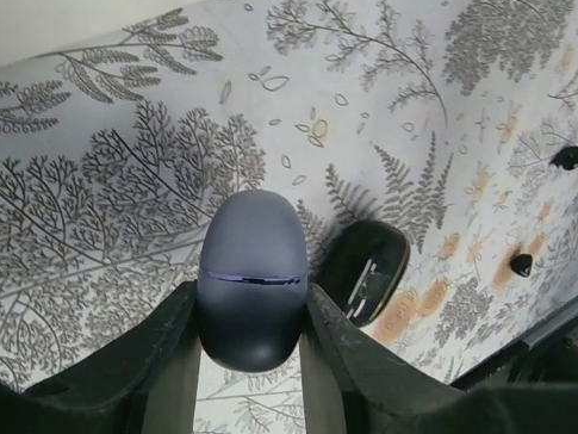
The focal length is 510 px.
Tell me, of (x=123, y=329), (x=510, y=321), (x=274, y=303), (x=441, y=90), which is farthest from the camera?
(x=510, y=321)

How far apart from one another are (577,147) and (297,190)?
0.276 metres

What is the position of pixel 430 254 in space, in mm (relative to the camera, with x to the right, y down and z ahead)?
(85, 23, 314)

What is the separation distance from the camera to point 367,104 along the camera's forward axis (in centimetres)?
21.5

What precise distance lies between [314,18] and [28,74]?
97 mm

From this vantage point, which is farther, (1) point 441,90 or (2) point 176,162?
(1) point 441,90

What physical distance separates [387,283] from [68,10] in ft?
0.568

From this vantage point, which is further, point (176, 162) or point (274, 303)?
point (176, 162)

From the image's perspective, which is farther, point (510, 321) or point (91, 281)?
point (510, 321)

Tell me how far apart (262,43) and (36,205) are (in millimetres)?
86

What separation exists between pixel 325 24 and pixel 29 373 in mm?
154

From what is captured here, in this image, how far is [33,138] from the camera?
0.130m

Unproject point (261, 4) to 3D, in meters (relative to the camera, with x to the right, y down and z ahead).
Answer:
(-0.009, -0.066, 0.161)

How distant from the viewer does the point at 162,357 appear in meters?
0.091

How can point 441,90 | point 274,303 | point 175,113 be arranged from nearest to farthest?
point 274,303 → point 175,113 → point 441,90

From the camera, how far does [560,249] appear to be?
1.621ft

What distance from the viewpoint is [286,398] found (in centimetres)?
27.2

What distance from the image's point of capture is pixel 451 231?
320 mm

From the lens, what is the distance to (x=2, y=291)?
14.1 centimetres

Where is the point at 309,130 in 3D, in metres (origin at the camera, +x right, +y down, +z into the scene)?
(0.007, -0.033, 0.199)

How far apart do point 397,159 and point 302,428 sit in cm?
16.6

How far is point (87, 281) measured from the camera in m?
0.159

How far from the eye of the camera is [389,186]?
9.94 inches
